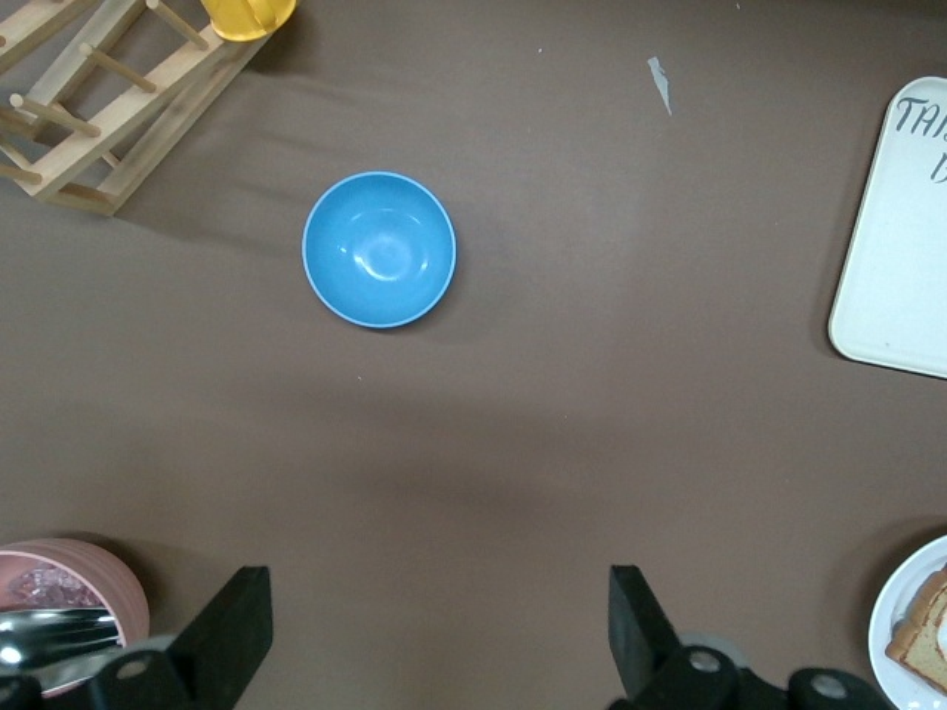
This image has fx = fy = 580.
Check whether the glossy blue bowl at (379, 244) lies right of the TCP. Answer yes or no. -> no
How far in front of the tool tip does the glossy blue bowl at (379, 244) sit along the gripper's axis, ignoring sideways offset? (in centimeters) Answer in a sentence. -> The approach depth from the fingertips to the glossy blue bowl at (379, 244) is about 38.8 cm.
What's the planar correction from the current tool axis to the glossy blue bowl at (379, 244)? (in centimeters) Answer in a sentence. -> To line the gripper up with the glossy blue bowl at (379, 244) in its own frame, it should move 8.3 cm to the left and 13.9 cm up.
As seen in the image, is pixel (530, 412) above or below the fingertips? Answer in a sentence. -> Pixel (530, 412) appears above the fingertips in the image.
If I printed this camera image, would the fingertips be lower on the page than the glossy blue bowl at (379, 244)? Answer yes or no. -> Yes.
